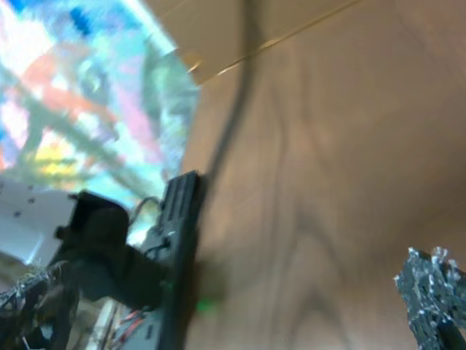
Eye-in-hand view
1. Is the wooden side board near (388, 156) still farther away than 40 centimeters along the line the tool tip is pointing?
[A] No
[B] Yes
A
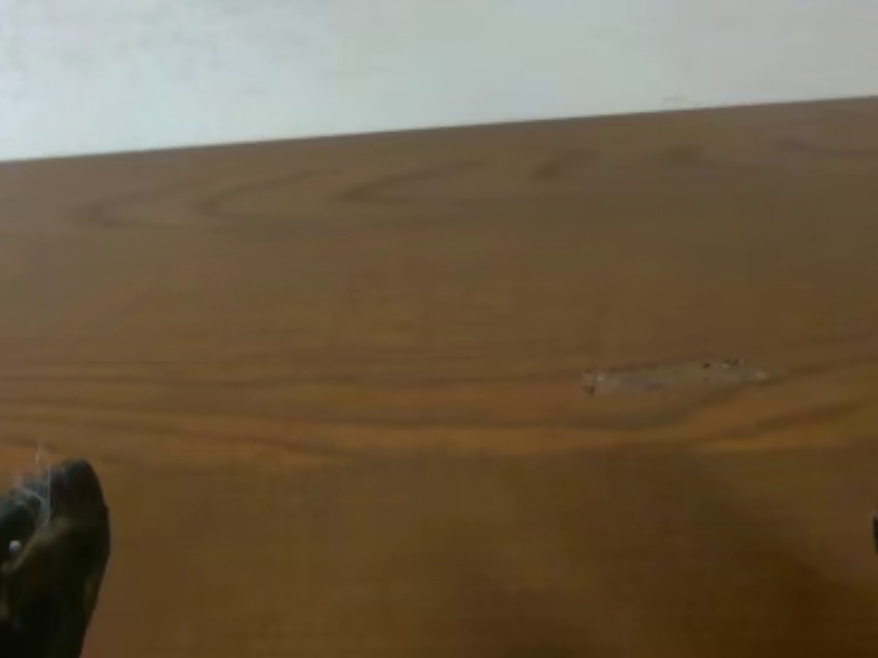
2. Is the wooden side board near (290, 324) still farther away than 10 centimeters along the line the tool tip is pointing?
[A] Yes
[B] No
A
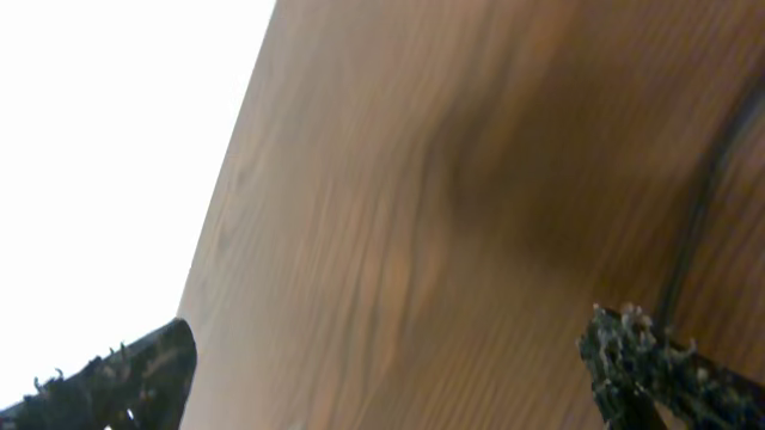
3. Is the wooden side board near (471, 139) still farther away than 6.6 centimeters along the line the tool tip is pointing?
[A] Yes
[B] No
A
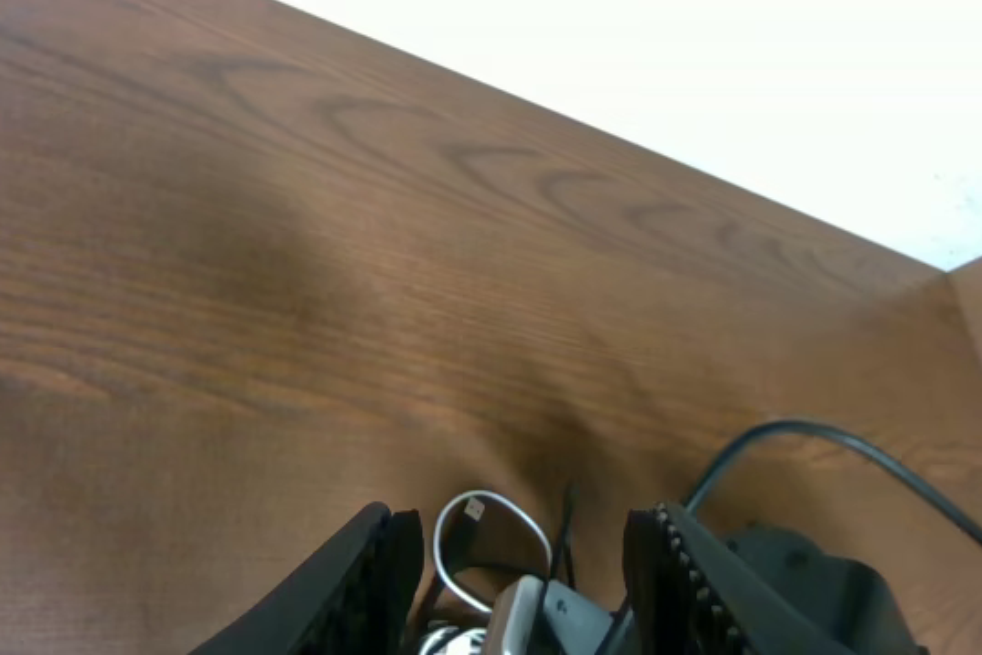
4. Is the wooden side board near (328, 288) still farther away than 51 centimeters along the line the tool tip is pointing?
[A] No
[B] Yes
A
